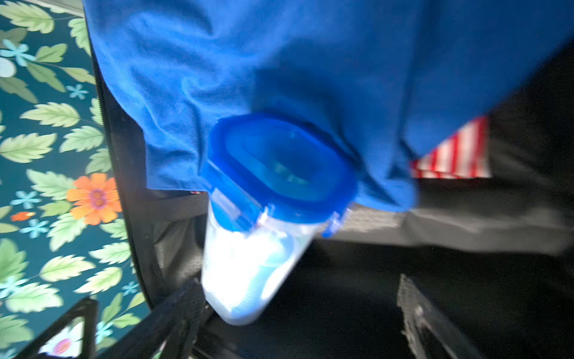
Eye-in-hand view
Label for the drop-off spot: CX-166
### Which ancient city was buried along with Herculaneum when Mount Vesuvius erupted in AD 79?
Pompeii was buried along with Herculaneum in that eruption.

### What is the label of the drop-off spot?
CX-166

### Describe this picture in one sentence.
A clear container with a blue lid sits by a blue cloth in a dark bin or bag, with a leafy floral pattern showing at the left and dark gripper fingers at the bottom edge.

### From where this photo was taken, how far away is the point at (443, 28), in cm? Just the number.
7.9

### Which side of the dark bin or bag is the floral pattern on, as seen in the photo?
The left side

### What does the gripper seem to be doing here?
Probably reaching for or placing a container

### Compare the point at (235, 20) with the point at (201, 97): which one is closer to the camera?
point at (235, 20)

### Can you tell me whether the point at (88, 178) or the red-and-white striped cloth at (450, 156) is closer to the camera?
red-and-white striped cloth at (450, 156)

